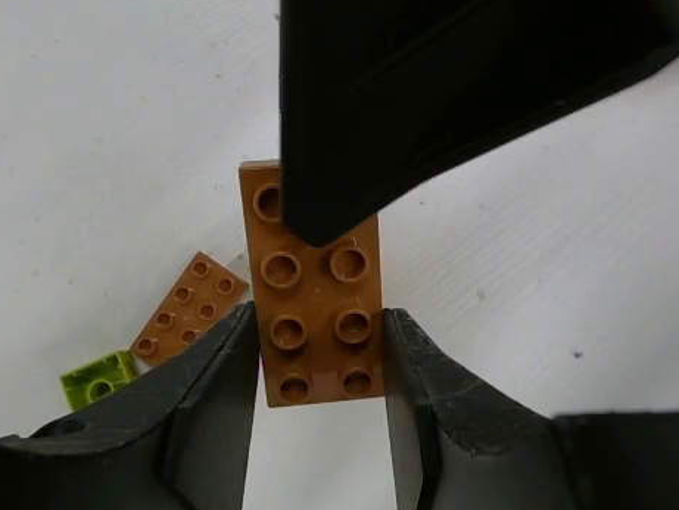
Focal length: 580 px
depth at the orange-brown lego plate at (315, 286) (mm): 139
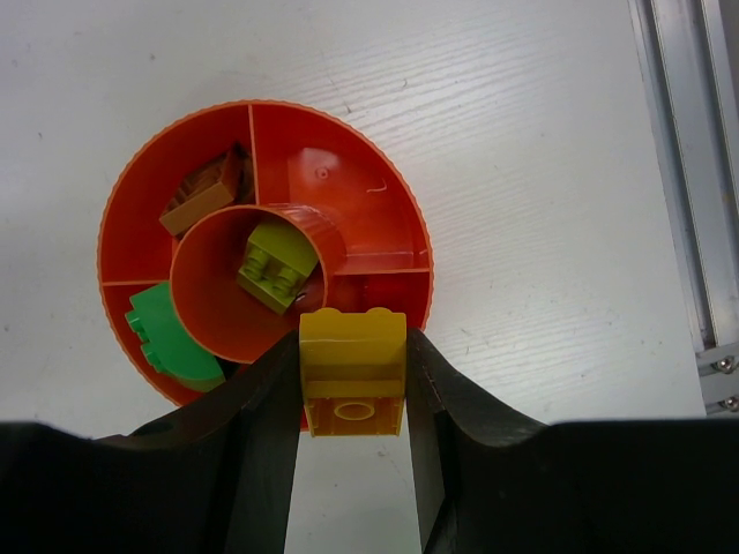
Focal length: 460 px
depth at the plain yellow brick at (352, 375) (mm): 139
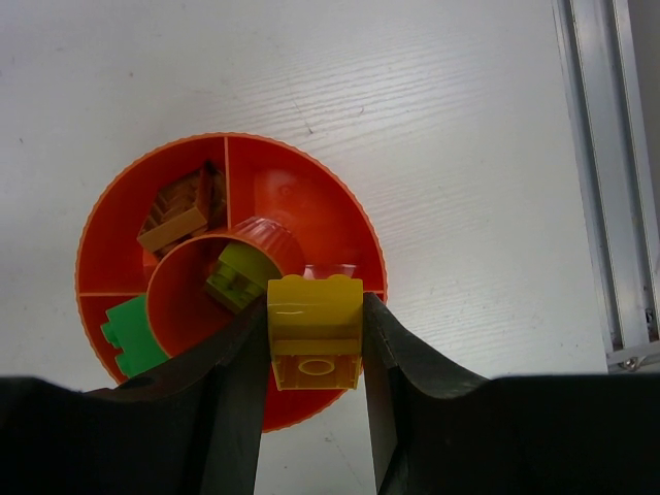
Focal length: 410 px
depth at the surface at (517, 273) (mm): 295
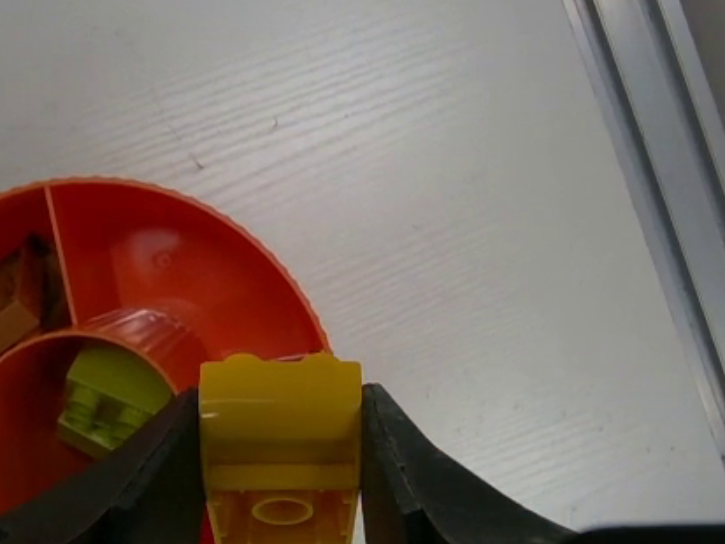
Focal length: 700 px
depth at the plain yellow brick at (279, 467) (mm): 137
